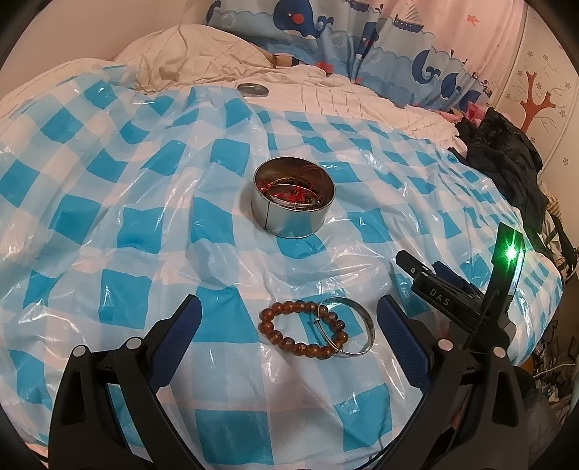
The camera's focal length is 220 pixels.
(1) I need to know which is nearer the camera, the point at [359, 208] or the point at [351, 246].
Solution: the point at [351, 246]
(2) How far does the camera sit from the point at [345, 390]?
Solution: 0.147 metres
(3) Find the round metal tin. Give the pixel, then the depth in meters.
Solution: [290, 217], 0.241 metres
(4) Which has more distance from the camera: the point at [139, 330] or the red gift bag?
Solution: I can't tell, because I don't see any red gift bag.
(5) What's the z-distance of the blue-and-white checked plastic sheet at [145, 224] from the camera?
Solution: 0.218 metres
